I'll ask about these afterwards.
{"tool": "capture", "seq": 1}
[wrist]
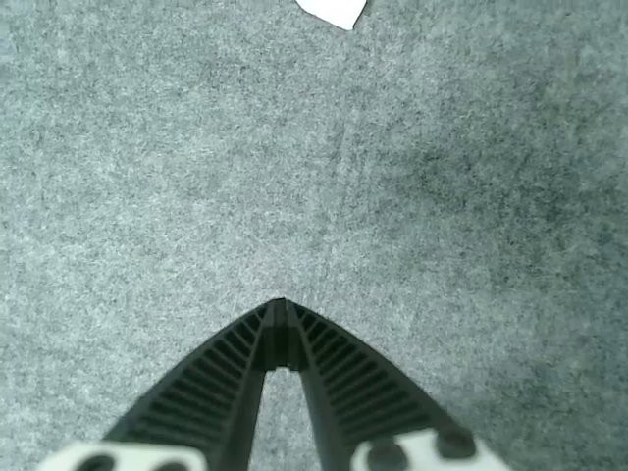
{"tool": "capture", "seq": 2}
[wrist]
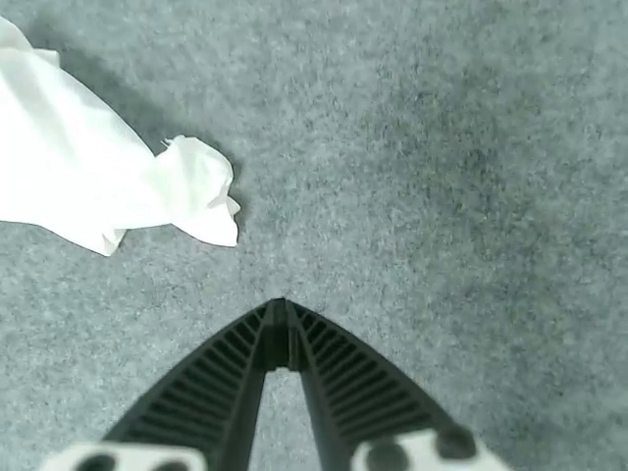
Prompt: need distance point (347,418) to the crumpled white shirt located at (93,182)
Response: ~8.5 inches.

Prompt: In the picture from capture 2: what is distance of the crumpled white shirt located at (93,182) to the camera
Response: ~9.7 inches.

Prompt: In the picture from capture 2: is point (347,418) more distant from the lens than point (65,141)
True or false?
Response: False.

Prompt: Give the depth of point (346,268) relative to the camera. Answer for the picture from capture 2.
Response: ~10.9 inches.

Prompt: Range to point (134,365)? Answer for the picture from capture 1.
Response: ~9.0 inches.

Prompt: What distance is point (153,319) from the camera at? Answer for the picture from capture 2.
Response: ~11.4 inches.

